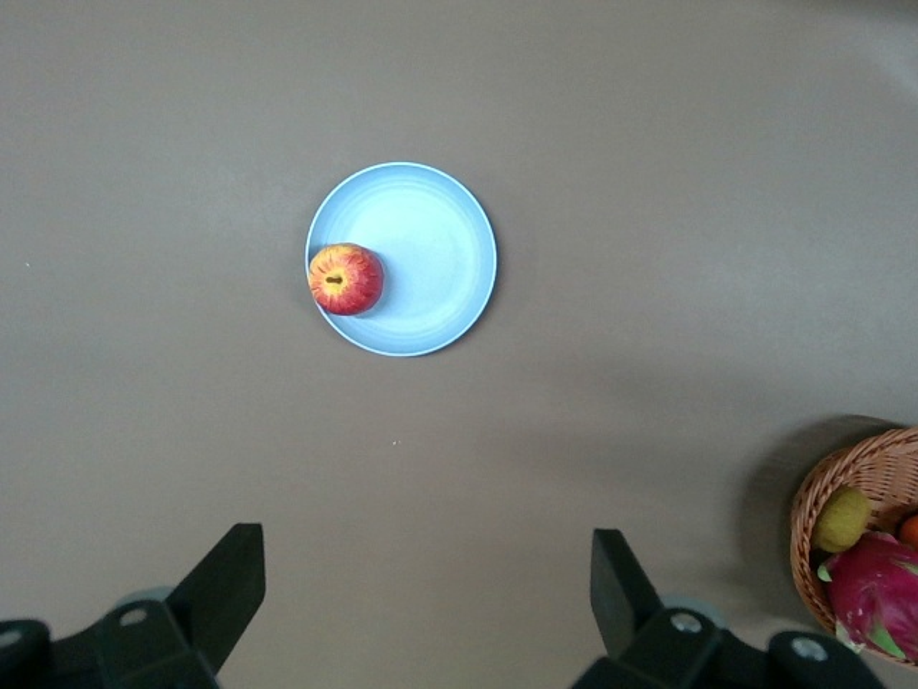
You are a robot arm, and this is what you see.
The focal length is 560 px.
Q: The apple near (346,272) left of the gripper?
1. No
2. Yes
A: 2
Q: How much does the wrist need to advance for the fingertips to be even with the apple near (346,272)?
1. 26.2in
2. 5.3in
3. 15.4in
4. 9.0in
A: 3
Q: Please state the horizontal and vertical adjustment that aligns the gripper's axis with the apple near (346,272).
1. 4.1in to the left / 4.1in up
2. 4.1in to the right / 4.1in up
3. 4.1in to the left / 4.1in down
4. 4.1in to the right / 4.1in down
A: 1
